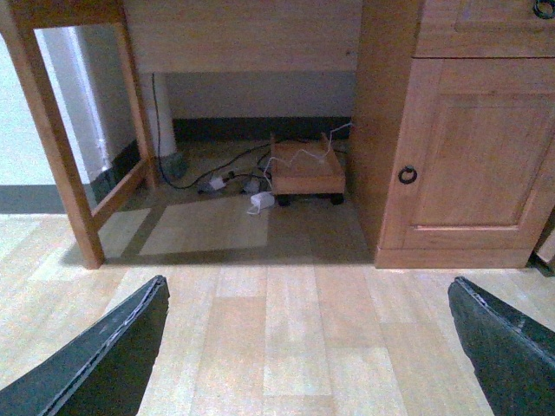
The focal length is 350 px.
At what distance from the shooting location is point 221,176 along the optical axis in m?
1.39

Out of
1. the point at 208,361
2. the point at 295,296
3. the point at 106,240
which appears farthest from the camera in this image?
the point at 106,240

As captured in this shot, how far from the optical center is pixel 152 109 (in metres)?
1.28

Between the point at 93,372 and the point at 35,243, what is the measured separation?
1181 millimetres

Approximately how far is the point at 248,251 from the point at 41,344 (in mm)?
533

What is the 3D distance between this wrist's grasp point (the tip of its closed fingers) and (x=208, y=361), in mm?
679

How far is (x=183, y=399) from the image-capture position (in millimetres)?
631

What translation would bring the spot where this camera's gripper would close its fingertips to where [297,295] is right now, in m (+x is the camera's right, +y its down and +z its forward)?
(0.040, 0.186, 0.759)

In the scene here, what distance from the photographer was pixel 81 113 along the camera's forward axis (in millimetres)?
1029

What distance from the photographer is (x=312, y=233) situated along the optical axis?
3.568 feet

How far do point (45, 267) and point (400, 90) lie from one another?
1.02 meters

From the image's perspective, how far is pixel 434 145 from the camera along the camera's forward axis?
77.0cm

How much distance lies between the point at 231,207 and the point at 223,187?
0.475 ft

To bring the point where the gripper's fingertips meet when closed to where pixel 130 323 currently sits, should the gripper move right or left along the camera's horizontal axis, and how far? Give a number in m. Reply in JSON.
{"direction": "left", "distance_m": 0.042}

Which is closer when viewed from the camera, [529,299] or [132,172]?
[529,299]

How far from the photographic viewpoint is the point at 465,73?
0.69 meters

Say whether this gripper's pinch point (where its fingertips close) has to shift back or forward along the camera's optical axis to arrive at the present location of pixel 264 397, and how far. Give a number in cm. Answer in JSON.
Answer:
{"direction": "forward", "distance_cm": 53.6}

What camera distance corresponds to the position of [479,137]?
0.76 meters

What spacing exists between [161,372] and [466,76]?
848 mm

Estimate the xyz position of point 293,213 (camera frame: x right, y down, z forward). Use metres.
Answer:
(0.054, 0.005, 1.189)

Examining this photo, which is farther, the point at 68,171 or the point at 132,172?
the point at 132,172

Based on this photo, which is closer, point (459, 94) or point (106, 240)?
point (459, 94)

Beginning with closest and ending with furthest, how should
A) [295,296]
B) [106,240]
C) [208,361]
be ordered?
1. [208,361]
2. [295,296]
3. [106,240]

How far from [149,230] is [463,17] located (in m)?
0.98

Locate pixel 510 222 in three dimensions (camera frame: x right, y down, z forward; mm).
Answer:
(592, 26, 871)

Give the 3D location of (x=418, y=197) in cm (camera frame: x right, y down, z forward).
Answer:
(33.9, -3.6, 83.1)

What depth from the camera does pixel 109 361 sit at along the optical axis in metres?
0.07
